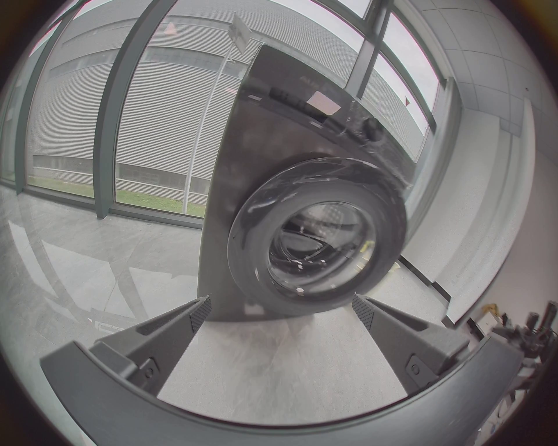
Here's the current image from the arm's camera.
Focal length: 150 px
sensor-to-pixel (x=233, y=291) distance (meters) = 0.435
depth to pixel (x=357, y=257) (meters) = 0.519
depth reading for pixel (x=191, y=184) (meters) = 0.911
